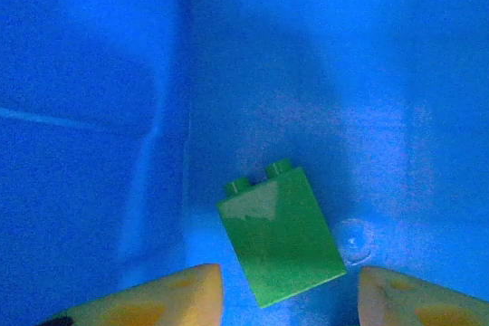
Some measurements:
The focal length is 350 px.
Question: Give the along-axis distance from the fingertip plane to the green lego @ (277, 228). Give it in millimetres. Answer in a sentence.
Answer: Along the tool axis, the green lego @ (277, 228) sits beyond the tool tip by 25 millimeters.

Question: Determine the left-right offset of the green lego @ (277, 228) from the fingertips. Give it in millimetres. Answer in a sentence.
Answer: Laterally, the green lego @ (277, 228) lies away from the gripper tips by 4 millimeters to the left.

